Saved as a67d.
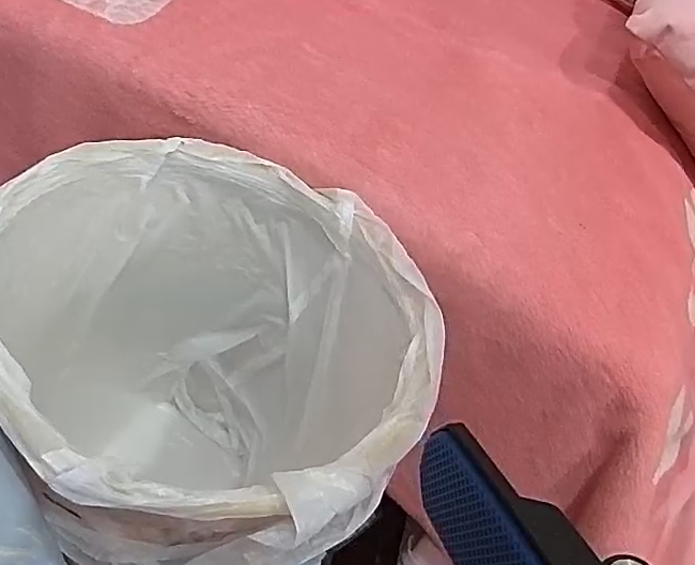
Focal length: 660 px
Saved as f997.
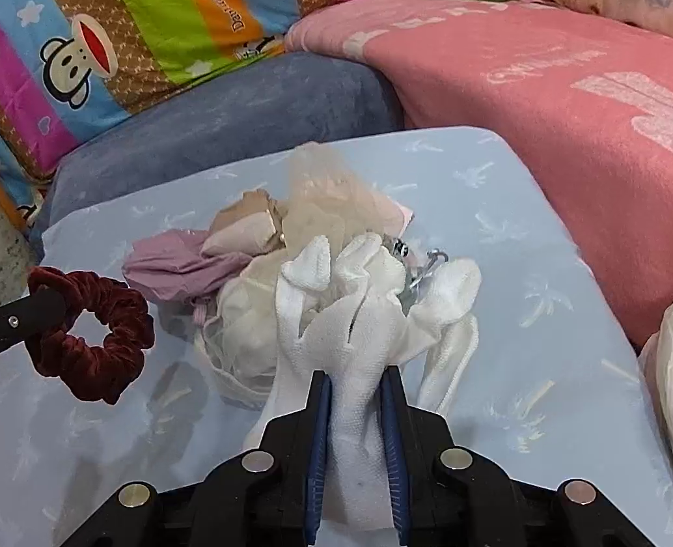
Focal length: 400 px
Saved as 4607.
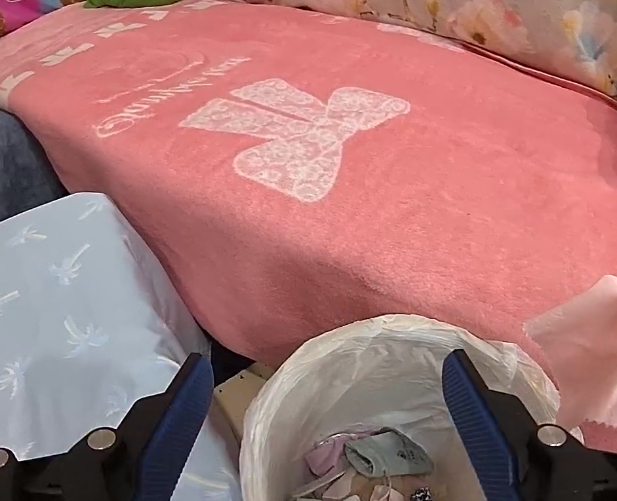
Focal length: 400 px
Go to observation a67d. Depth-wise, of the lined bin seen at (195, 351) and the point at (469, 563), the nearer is the point at (469, 563).
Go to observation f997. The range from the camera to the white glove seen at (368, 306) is 4.5 in.
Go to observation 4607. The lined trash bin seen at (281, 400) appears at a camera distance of 10.8 in.
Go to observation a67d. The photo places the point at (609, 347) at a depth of 15.3 in.
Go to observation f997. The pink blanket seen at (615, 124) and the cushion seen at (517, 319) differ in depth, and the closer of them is the cushion.
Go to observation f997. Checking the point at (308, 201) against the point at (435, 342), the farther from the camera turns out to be the point at (308, 201).
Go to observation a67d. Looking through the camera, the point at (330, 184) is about 16.2 in away.
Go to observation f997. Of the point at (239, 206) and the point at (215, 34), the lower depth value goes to the point at (239, 206).
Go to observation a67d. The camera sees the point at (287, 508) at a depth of 10.3 in.
